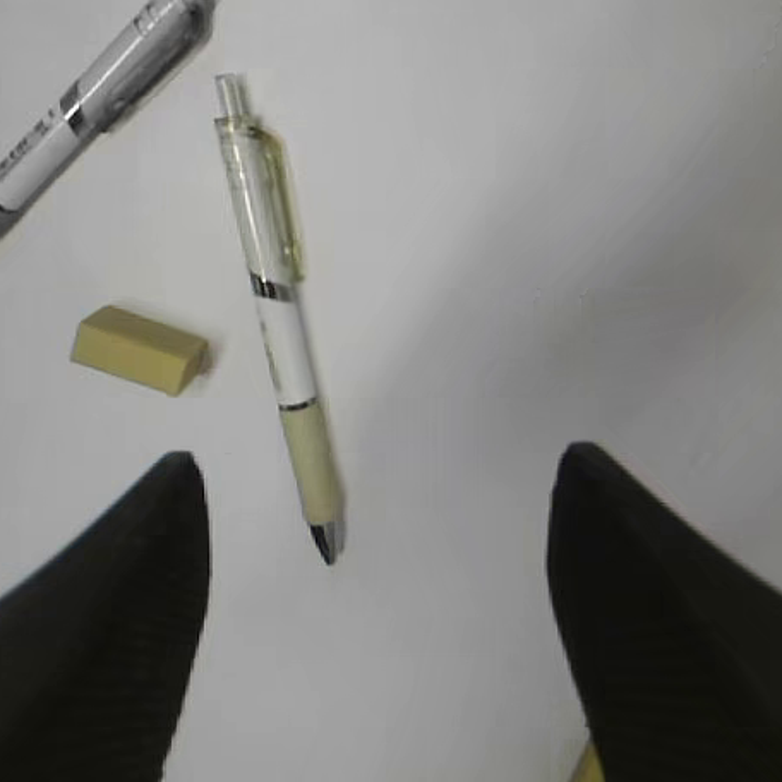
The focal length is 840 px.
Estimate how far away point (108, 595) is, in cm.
8.3
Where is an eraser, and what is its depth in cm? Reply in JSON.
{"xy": [141, 347], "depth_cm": 23.3}
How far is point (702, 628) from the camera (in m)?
0.076
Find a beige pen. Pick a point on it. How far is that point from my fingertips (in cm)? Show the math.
Where the fingertips would meet: pixel (381, 514), depth: about 12.1 cm
Beige pen: pixel (278, 311), depth: about 23.9 cm
Forward = object depth - fingertip depth = 23.9 - 12.1 = 11.8 cm
Right of the fingertips: about -3.0 cm
Down from the fingertips: about -3.3 cm
Distance = sqrt(forward^2 + right^2 + down^2) = sqrt(11.8^2 + (-3.0)^2 + (-3.3)^2) = 12.6 cm
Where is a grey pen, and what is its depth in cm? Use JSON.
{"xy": [52, 139], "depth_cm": 22.9}
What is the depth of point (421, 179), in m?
0.234
